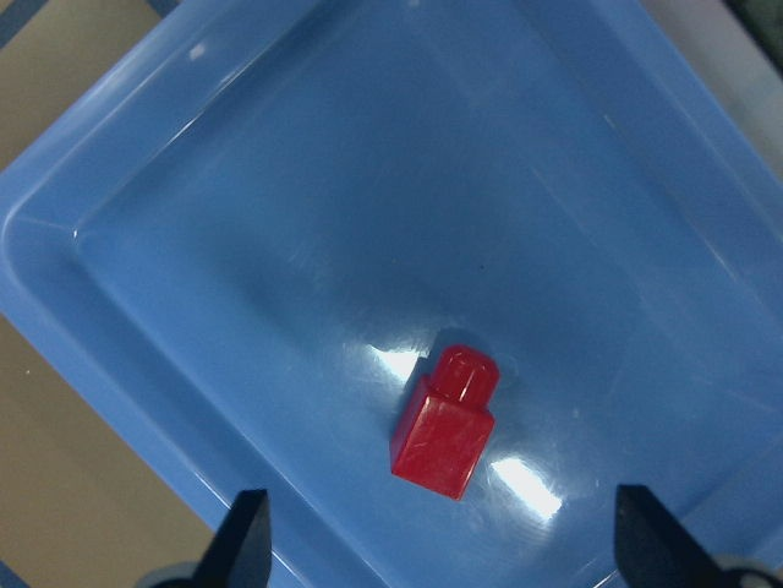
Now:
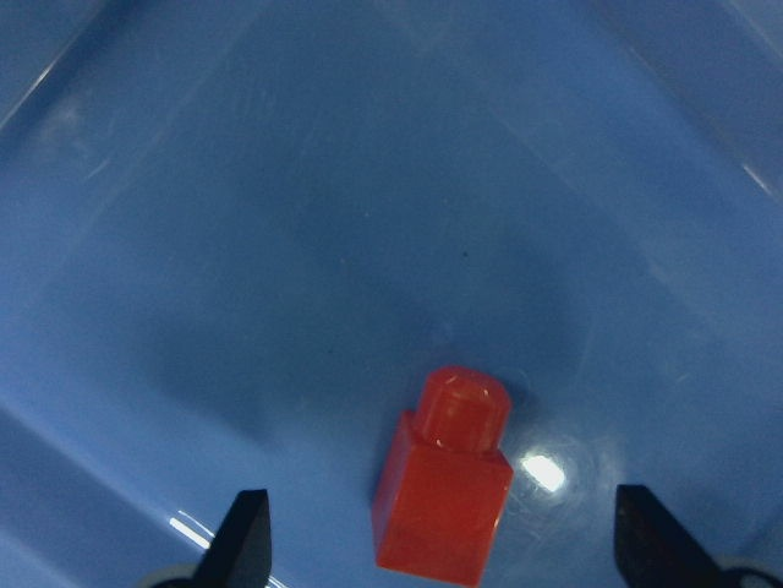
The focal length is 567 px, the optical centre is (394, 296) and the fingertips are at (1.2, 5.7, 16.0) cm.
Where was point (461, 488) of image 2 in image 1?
[457, 427]
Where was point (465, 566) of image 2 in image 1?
[452, 483]
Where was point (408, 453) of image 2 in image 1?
[422, 398]
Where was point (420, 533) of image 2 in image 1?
[424, 454]
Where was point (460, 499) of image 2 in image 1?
[455, 434]
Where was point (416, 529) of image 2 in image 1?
[421, 451]
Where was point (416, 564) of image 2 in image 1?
[419, 476]
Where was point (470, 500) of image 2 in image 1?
[462, 436]
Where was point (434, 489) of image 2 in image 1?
[438, 425]
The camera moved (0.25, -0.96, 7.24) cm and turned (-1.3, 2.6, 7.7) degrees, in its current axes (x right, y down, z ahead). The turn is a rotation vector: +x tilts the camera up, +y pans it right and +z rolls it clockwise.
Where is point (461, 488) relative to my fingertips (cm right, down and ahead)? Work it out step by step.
Same point in image 1: (457, 427)
Lens distortion: small
With the camera's turn undone = (457, 427) rotated by (1.3, -2.6, -7.7) degrees = (447, 405)
Disparity in y = 405 − 488 = -83 px
Pixels from centre = 405 − 296 = 109 px
Depth = (focal length × move down − pixels from centre × move ahead) ÷ disparity = (567 × (-0.96) − 109 × 7.24) ÷ (-83) = (-544.32 − 789.16) ÷ (-83) = -1333.48 ÷ (-83) = 16.1 cm
Right of the camera = (x − centre x) × depth ÷ focal length = (461 − 394) × 16.1 ÷ 567 = 1.9 cm
Down from the camera = (y − centre y) × depth ÷ focal length = (488 − 296) × 16.1 ÷ 567 = 5.5 cm
From the fingertips = (right, down, depth) − fingertips = (1.9, 5.5, 16.1) − (1.2, 5.7, 16.0) = (0.7, -0.2, 0.1) cm
Would closing now pinch that exact spot? yes
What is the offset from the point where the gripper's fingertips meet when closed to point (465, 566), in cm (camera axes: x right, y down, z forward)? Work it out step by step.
Same point in image 1: (452, 483)
Lens distortion: small
With the camera's turn undone = (452, 483) rotated by (1.3, -2.6, -7.7) degrees = (449, 460)
Disparity in y = 460 − 566 = -106 px
Pixels from centre = 460 − 296 = 164 px
Depth = (focal length × move down − pixels from centre × move ahead) ÷ disparity = (567 × (-0.96) − 164 × 7.24) ÷ (-106) = (-544.32 − 1187.36) ÷ (-106) = -1731.68 ÷ (-106) = 16.3 cm
Right of the camera = (x − centre x) × depth ÷ focal length = (465 − 394) × 16.3 ÷ 567 = 2.0 cm
Down from the camera = (y − centre y) × depth ÷ focal length = (566 − 296) × 16.3 ÷ 567 = 7.8 cm
From the fingertips = (right, down, depth) − fingertips = (2.0, 7.8, 16.3) − (1.2, 5.7, 16.0) = (0.8, 2.1, 0.3) cm
Would closing now pinch that exact spot? no
